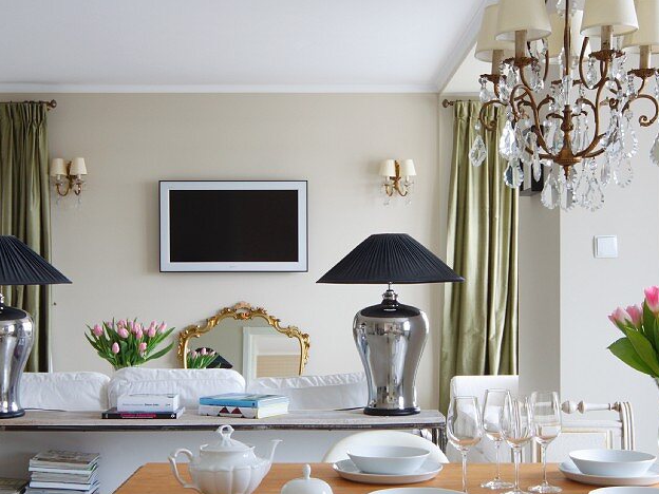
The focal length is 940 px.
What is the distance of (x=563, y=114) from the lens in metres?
2.85

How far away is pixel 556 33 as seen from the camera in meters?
2.97

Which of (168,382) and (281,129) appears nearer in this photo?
(168,382)

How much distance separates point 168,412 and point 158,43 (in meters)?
3.07

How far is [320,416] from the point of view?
348cm

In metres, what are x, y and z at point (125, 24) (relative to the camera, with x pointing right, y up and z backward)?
(-1.16, 1.26, -5.41)

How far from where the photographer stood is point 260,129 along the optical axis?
23.5 ft

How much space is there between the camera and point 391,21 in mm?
5418

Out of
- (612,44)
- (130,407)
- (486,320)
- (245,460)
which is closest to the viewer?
(245,460)

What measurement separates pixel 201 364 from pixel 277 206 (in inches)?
64.2

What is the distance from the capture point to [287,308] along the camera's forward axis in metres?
7.13

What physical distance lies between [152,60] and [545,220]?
327 centimetres

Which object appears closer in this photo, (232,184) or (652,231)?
(652,231)

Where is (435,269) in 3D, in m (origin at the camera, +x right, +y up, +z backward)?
(0.39, -0.08, -3.44)

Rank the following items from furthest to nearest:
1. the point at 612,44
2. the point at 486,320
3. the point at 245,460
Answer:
the point at 486,320 → the point at 612,44 → the point at 245,460

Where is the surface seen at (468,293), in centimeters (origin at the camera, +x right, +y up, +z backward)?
(103, -35, -702)

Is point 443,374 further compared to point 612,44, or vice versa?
point 443,374

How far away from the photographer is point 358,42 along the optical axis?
5.89 m

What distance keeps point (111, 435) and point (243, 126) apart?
3806mm

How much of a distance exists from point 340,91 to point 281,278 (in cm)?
148

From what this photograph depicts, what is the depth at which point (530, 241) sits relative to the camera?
4.44 meters

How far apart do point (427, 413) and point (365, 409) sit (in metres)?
0.24

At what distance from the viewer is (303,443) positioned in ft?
12.2
